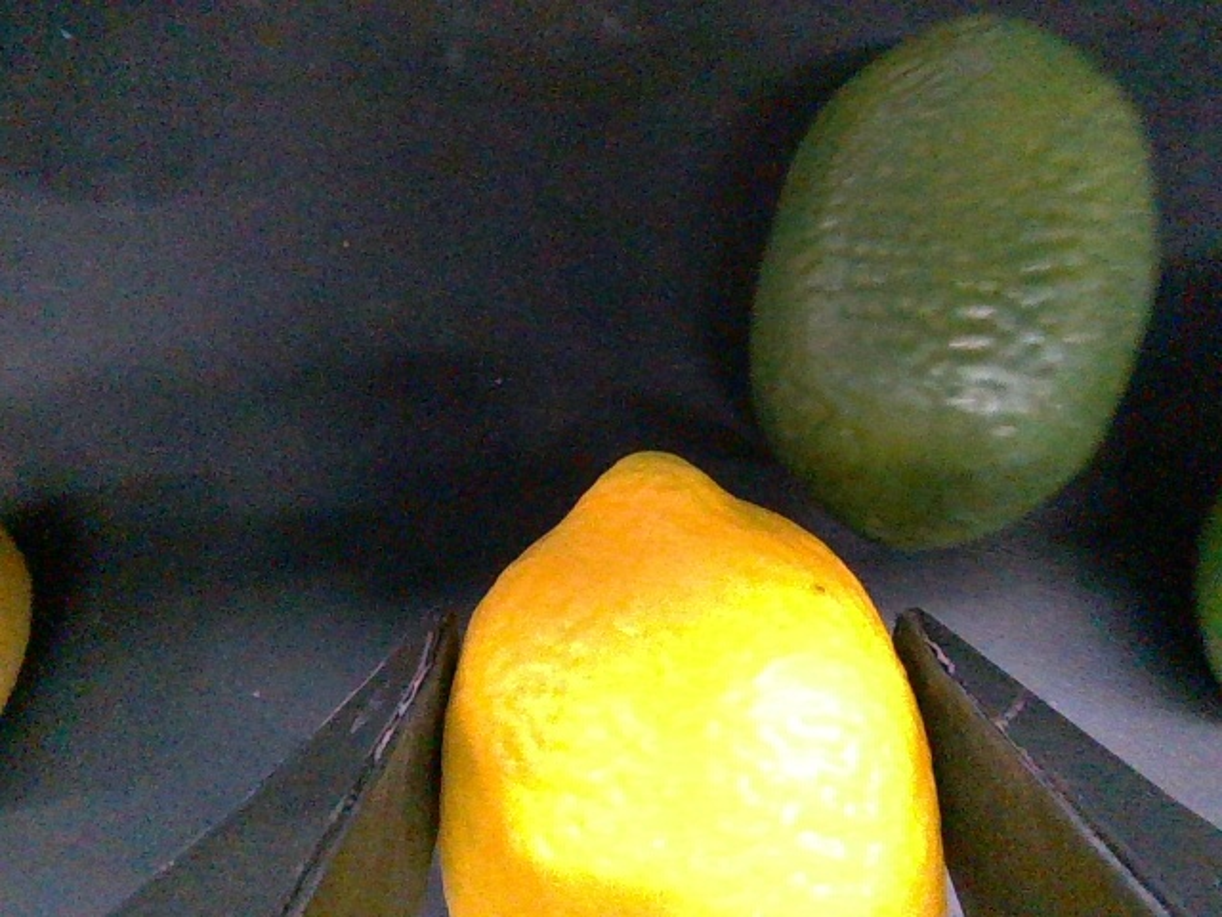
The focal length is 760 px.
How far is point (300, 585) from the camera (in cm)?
15.2
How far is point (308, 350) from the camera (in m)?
0.16
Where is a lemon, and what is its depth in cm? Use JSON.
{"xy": [688, 707], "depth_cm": 7.6}
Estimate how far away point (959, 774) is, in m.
0.08
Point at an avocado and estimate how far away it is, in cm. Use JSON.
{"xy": [955, 277], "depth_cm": 10.3}
